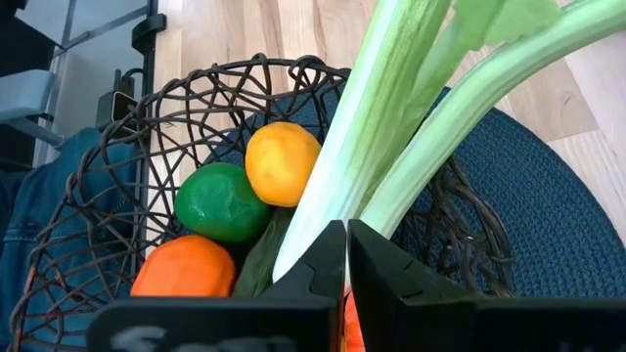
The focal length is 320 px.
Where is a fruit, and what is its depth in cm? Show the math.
Position in the image: (284, 147)
Edges: (262, 200), (294, 123)
Apparent size = sqrt((294 - 262)^2 + (200 - 123)^2) = 83 px
Real size ≈ 5.7 cm
Depth = focal length * real size / apparent size = 320 * 5.7 / 83 = 22.0 cm
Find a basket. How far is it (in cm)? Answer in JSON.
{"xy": [213, 99], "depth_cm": 24.1}
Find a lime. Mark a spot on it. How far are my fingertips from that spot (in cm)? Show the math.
Where the fingertips would meet: at (344, 232), depth ≈ 10.9 cm
Lime: at (220, 209), depth ≈ 23.1 cm
Ahead = object depth - fingertip depth = 23.1 - 10.9 = 12.2 cm
Right of the fingertips ≈ -7.9 cm
Down from the fingertips ≈ 0.4 cm
Total distance = sqrt(ahead^2 + right^2 + down^2) = sqrt(12.2^2 + (-7.9)^2 + 0.4^2) = 14.5 cm
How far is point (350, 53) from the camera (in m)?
0.31
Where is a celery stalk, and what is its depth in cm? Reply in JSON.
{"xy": [592, 19], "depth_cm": 11.0}
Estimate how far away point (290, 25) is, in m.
0.35
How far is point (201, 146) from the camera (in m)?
0.34
